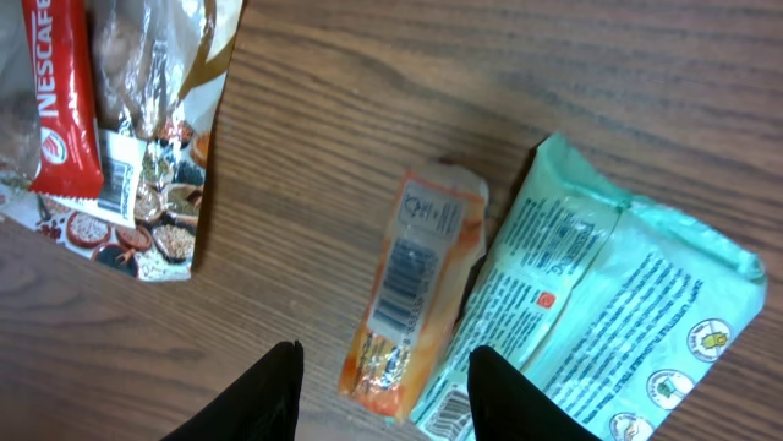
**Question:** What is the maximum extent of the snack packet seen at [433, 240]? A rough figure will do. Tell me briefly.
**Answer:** Best guess, 8 cm.

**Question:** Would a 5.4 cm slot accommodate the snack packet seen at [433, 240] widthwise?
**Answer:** yes

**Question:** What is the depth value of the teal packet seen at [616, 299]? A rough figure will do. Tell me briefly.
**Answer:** It's 12 cm away.

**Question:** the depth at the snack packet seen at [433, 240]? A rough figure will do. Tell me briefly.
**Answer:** Depth: 11 cm.

